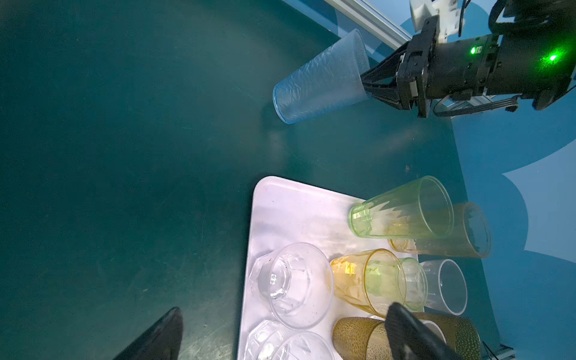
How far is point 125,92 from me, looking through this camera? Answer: approximately 258 millimetres
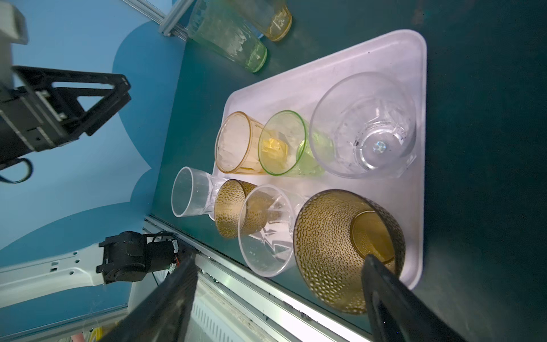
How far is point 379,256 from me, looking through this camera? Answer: approximately 201 millimetres
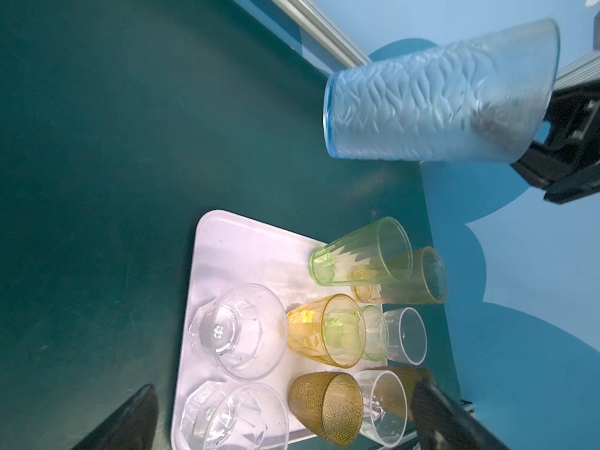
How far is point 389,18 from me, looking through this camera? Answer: approximately 563 millimetres
